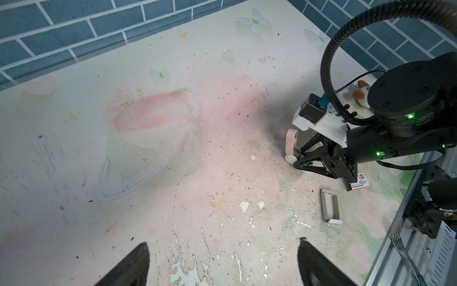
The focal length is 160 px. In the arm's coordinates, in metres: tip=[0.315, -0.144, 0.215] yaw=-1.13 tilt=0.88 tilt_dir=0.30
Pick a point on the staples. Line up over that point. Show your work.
Staples: pixel (329, 206)
Spot straight below the gripper: (200, 237)
Offset right in the image ≈ 0.270 m
Offset up in the image ≈ 0.050 m
Image right, in the arm's axes = (cos(yaw), sin(yaw)) = (cos(-1.13), sin(-1.13)) = (0.427, -0.904)
Image up, in the arm's axes = (-sin(yaw), cos(yaw)) = (0.904, 0.427)
Move = offset right × image right + offset up × image up = 0.270 × (0.427, -0.904) + 0.050 × (0.904, 0.427) = (0.160, -0.223) m
Goal = tip + move = (0.315, -0.144) + (0.160, -0.223) = (0.475, -0.367) m
Distance to move = √(0.160² + (-0.223)²) = 0.274 m
Lined up already (within 0.02 m)? 0.274 ≥ 0.02, so no
